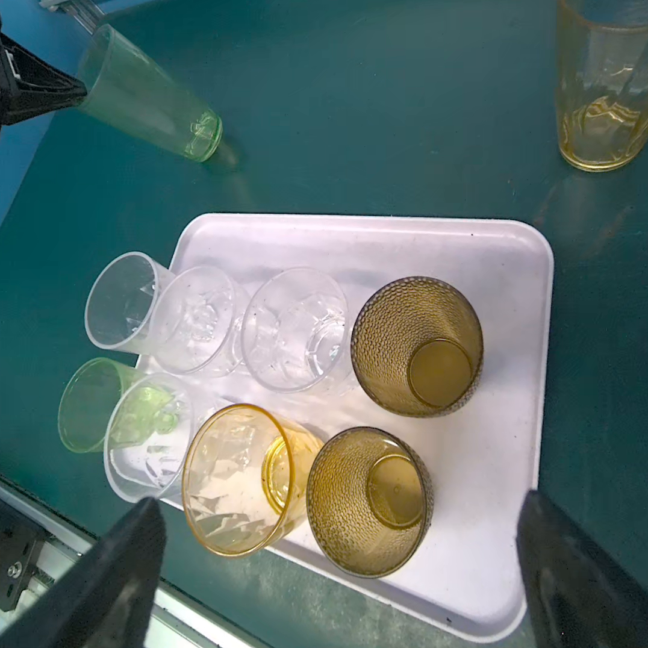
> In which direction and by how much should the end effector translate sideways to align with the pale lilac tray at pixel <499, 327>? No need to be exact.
5 inches to the right
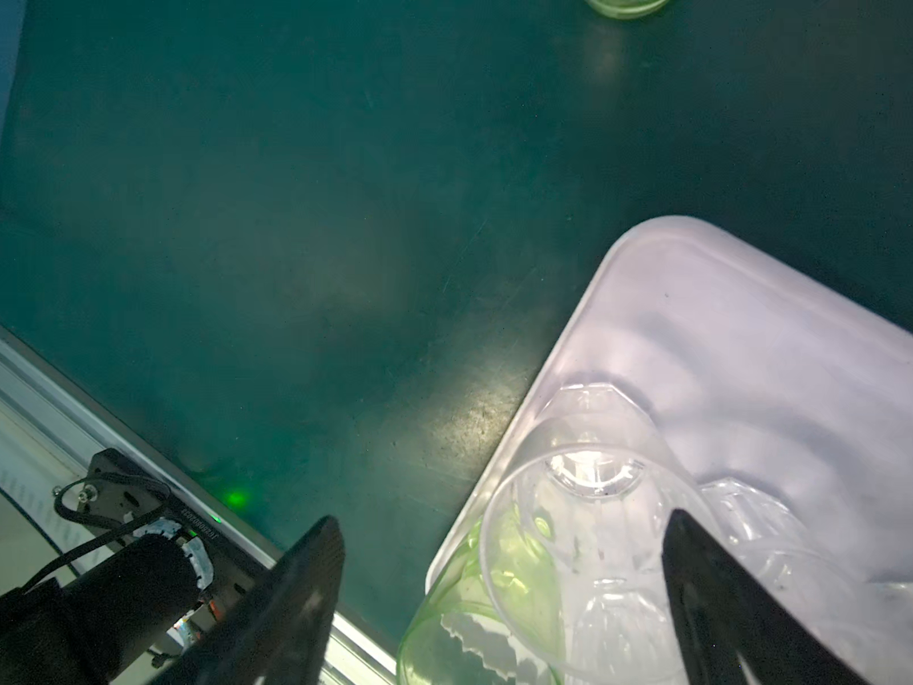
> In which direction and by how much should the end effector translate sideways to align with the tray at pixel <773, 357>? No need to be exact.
5 inches to the right
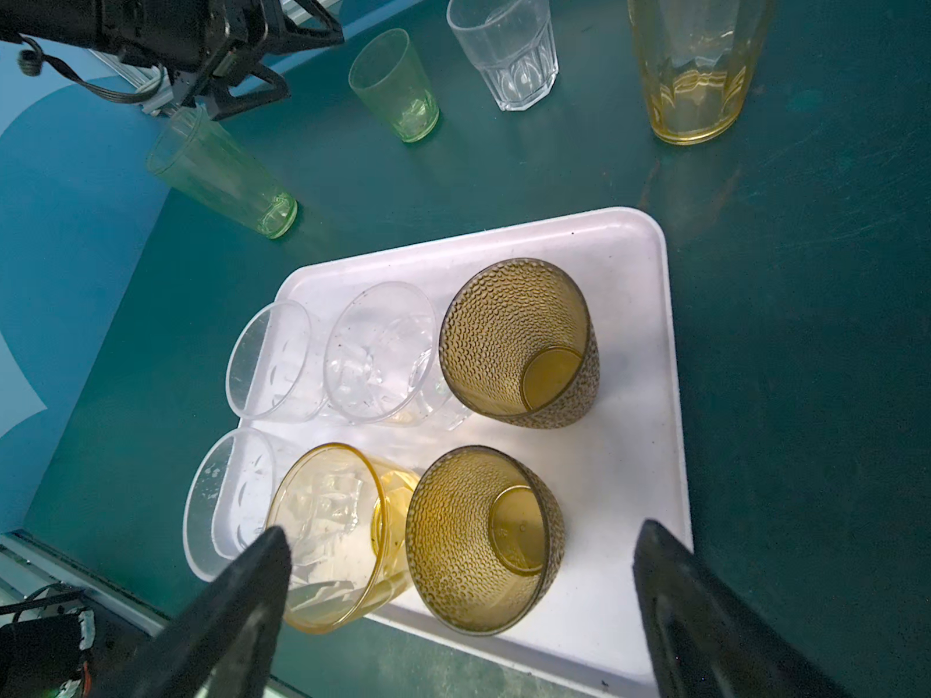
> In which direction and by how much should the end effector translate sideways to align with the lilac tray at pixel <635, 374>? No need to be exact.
5 inches to the right
